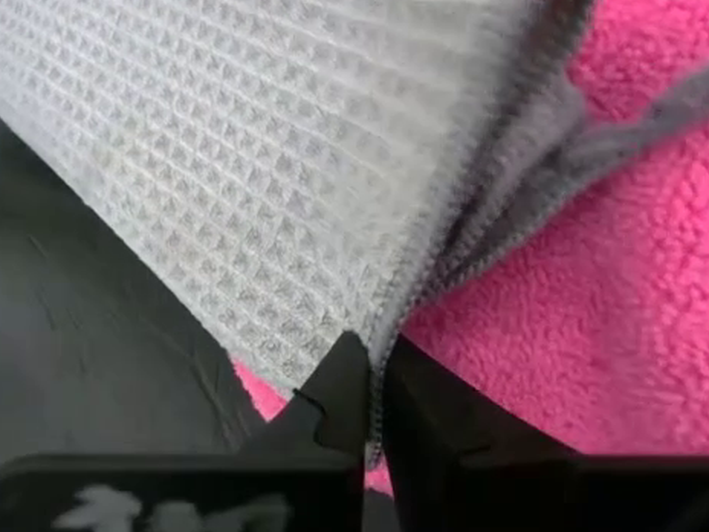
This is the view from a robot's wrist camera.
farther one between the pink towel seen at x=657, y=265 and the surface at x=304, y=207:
The surface at x=304, y=207
